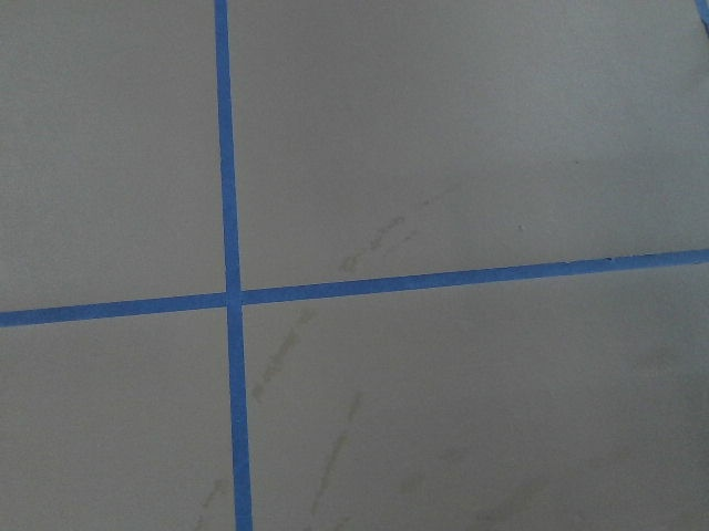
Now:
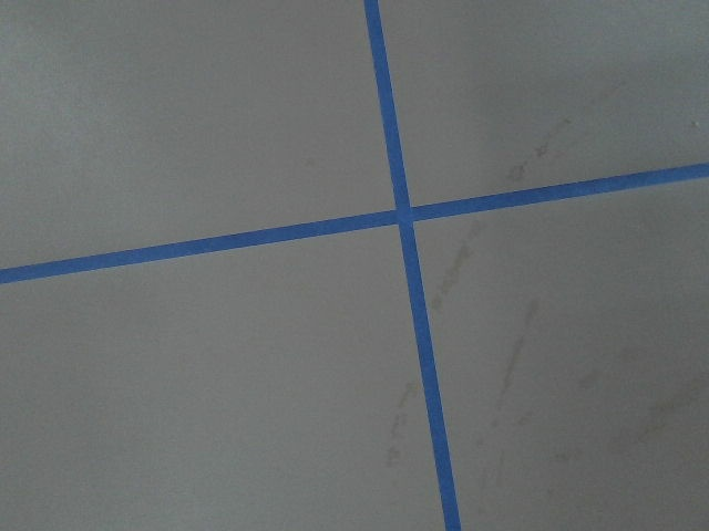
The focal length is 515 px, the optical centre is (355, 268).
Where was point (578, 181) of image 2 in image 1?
[409, 275]
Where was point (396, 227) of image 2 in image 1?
[223, 309]
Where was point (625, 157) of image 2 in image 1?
[454, 255]
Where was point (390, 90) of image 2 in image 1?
[233, 177]
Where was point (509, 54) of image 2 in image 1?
[349, 154]
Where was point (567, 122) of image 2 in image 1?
[401, 218]
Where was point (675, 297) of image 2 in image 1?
[502, 396]
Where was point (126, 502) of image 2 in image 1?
out of view
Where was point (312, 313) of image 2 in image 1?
[123, 397]
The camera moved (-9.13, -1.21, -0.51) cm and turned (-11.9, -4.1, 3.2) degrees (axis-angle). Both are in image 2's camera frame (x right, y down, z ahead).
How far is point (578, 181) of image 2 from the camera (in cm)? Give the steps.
Same point in image 1: (409, 275)
Lens distortion: small
With the camera's turn undone = (409, 275) rotated by (11.9, 4.1, -3.2) degrees = (445, 162)
Shift in x = 445 - 578 = -133 px
Pixels from centre = 445 - 355 = 90 px
Depth = (focal length * move right - pixels from centre * move ahead) / shift = (515 * (-9.13) - 90 * (-0.51)) / (-133) = (-4701.95 - (-45.9)) / (-133) = -4656.05 / (-133) = 35.0 cm
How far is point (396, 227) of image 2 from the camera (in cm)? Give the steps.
Same point in image 1: (223, 309)
Lens distortion: small
With the camera's turn undone = (223, 309) rotated by (11.9, 4.1, -3.2) degrees = (261, 208)
Shift in x = 261 - 396 = -135 px
Pixels from centre = 261 - 355 = -94 px
Depth = (focal length * move right - pixels from centre * move ahead) / shift = (515 * (-9.13) - (-94) * (-0.51)) / (-135) = (-4701.95 - 47.94) / (-135) = -4749.89 / (-135) = 35.2 cm
